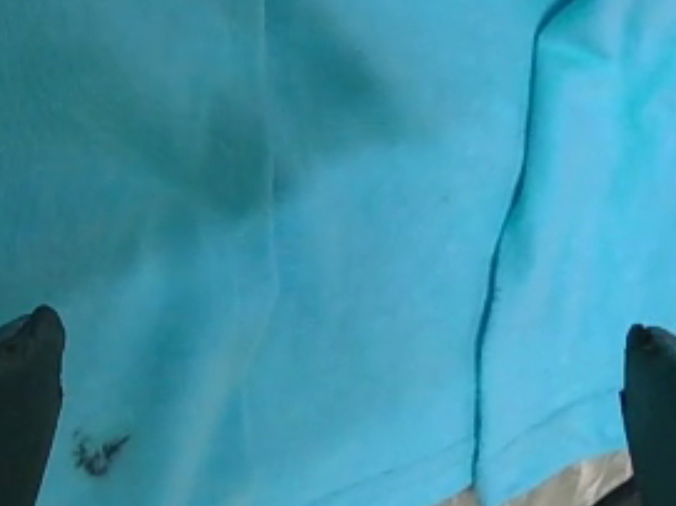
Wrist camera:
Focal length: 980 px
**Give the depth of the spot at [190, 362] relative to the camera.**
About 215 millimetres from the camera.

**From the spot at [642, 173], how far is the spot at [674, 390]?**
Somewhere around 173 millimetres.

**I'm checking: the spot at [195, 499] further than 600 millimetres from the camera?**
no

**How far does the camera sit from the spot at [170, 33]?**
187 millimetres, roughly.

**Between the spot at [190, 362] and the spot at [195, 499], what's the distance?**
Roughly 36 millimetres.

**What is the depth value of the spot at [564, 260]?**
It's 278 millimetres away.

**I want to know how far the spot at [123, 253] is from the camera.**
I'd estimate 197 millimetres.

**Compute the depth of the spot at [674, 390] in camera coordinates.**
Approximately 123 millimetres.

